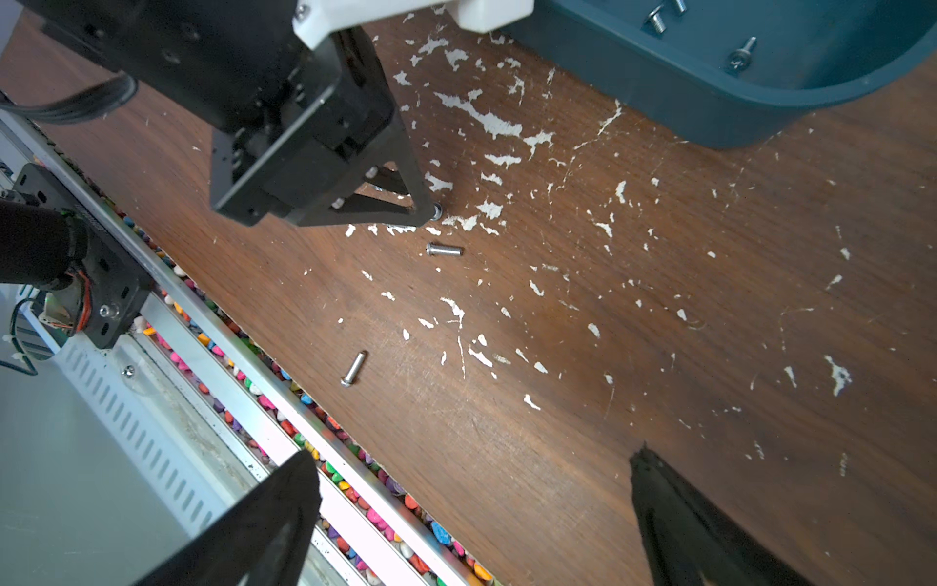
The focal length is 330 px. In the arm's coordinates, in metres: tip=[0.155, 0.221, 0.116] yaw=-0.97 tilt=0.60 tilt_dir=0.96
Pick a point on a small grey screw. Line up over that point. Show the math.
Small grey screw: pixel (655, 23)
Where the gripper would land: (514, 391)
Gap right in the image: about 0.084 m
Gap up in the image: about 0.206 m
Image right, in the arm's axes = (cos(yaw), sin(yaw)) = (cos(-0.97), sin(-0.97)) = (0.565, -0.825)
Image up, in the arm's axes = (-sin(yaw), cos(yaw)) = (0.825, 0.565)
Move = gap right * image right + gap up * image up = 0.084 * (0.565, -0.825) + 0.206 * (0.825, 0.565) = (0.217, 0.047) m
Target = tip + move = (0.155, 0.221) + (0.217, 0.047) = (0.372, 0.268) m
Distance to move = sqrt(0.217^2 + 0.047^2) = 0.222 m
Lined up before the move (within 0.02 m)? 0.222 >= 0.02, so no
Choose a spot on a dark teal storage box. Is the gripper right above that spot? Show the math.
Dark teal storage box: pixel (834, 50)
Where the gripper would land: (514, 391)
Gap right in the image: about 0.170 m
Gap up in the image: about 0.176 m
Image right, in the arm's axes = (cos(yaw), sin(yaw)) = (cos(-0.97), sin(-0.97)) = (0.565, -0.825)
Image up, in the arm's axes = (-sin(yaw), cos(yaw)) = (0.825, 0.565)
Move = gap right * image right + gap up * image up = 0.170 * (0.565, -0.825) + 0.176 * (0.825, 0.565) = (0.241, -0.041) m
Target = tip + move = (0.155, 0.221) + (0.241, -0.041) = (0.396, 0.180) m
Distance to move = sqrt(0.241^2 + (-0.041)^2) = 0.244 m
Lined up (within 0.02 m)? 0.244 >= 0.02, so no
